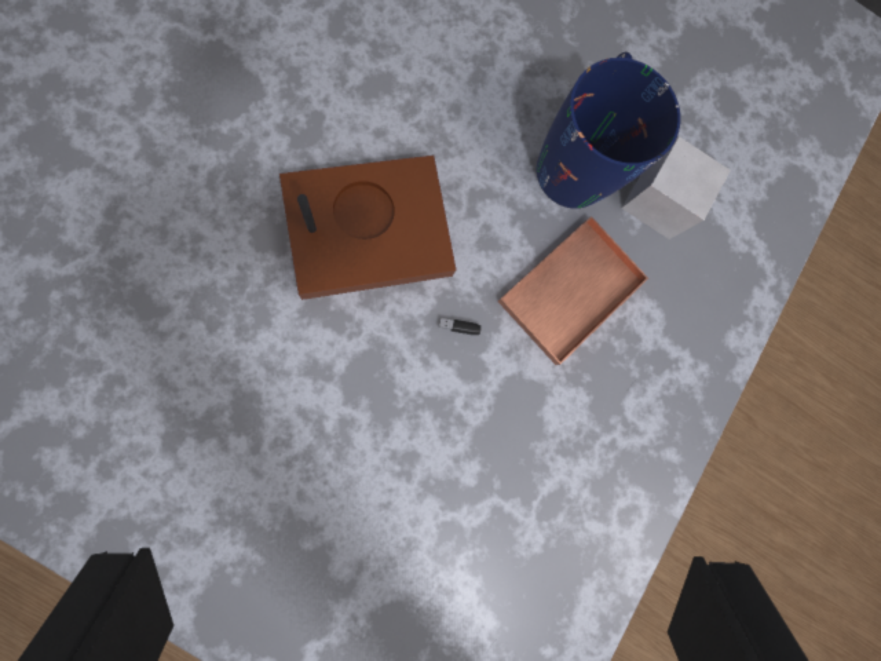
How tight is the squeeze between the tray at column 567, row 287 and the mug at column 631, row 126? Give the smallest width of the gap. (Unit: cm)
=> 1.1 centimetres
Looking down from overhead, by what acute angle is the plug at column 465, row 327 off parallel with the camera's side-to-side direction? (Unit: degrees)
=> 9 degrees
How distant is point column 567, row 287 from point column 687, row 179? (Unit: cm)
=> 14.0 centimetres
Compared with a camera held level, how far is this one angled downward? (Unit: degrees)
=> 79 degrees
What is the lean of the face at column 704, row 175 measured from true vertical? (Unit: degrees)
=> 90 degrees
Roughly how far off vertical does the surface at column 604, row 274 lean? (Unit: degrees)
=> 90 degrees
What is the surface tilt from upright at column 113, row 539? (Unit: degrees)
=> 90 degrees
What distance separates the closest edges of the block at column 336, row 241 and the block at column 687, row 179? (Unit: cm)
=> 18.0 centimetres
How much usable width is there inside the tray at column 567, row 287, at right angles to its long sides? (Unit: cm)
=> 7.7 centimetres
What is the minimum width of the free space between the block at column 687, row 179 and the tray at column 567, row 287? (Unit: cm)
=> 3.7 centimetres
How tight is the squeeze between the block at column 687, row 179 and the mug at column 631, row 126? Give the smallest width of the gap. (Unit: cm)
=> 1.6 centimetres
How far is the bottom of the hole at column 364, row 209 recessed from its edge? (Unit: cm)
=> 0.9 centimetres
